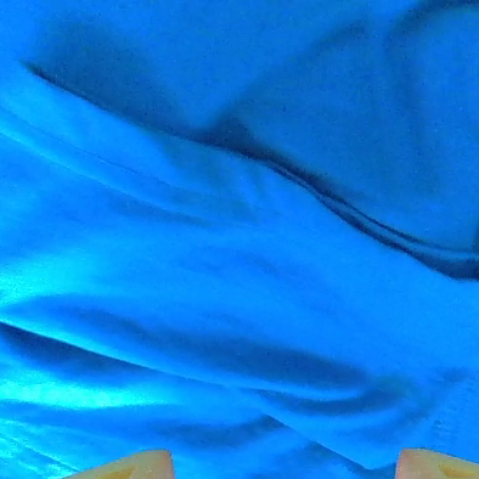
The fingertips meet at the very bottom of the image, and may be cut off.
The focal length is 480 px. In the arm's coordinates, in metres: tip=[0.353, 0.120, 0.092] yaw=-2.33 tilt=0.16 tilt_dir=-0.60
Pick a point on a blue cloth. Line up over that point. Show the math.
Blue cloth: pixel (277, 261)
Going straight down, the gripper lands at: (289, 330)
Gap right in the image ≈ -0.004 m
Gap up in the image ≈ 0.024 m
Image right, in the arm's axes = (cos(yaw), sin(yaw)) = (cos(-2.33), sin(-2.33)) = (-0.688, -0.725)
Image up, in the arm's axes = (-sin(yaw), cos(yaw)) = (0.725, -0.688)
Move = gap right * image right + gap up * image up = -0.004 * (-0.688, -0.725) + 0.024 * (0.725, -0.688) = (0.020, -0.014) m
New position = tip + move = (0.353, 0.120) + (0.020, -0.014) = (0.373, 0.106) m
Distance to move = sqrt(0.020^2 + (-0.014)^2) = 0.024 m
Lined up before moving (within 0.02 m)? 0.024 >= 0.02, so no
